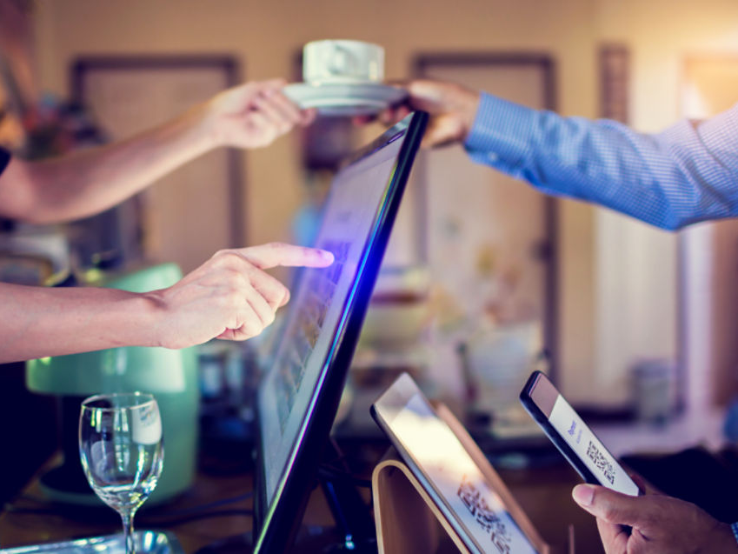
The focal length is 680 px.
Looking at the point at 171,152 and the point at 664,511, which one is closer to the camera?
the point at 664,511

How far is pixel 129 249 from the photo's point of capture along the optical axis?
117 inches

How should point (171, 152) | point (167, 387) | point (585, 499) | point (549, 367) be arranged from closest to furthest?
point (585, 499) → point (167, 387) → point (171, 152) → point (549, 367)

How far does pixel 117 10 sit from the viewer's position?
422 centimetres

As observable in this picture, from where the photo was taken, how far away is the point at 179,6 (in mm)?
4245

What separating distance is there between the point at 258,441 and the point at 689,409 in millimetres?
4600

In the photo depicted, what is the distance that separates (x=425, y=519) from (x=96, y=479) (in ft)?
1.19

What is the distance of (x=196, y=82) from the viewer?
4.29m

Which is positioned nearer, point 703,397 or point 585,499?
point 585,499

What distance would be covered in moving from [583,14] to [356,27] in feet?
4.91

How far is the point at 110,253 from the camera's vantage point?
101 centimetres

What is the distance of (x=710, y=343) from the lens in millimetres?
4751

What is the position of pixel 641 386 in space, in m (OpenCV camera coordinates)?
(1.78, 0.72, 4.51)

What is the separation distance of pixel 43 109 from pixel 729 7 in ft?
14.2

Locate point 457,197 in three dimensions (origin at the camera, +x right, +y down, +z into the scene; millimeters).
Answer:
(590, -529, 4548)

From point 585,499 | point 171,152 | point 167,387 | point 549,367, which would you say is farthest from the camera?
point 549,367

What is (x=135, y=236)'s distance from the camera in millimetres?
3176

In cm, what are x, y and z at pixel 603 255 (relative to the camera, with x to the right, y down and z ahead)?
(157, -15, 460)

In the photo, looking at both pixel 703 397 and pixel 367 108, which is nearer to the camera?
pixel 367 108

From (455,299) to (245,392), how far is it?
10.8ft

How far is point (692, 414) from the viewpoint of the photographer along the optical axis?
4673 millimetres

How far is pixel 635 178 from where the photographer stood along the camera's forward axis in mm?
1088

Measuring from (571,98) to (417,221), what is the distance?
1298 millimetres
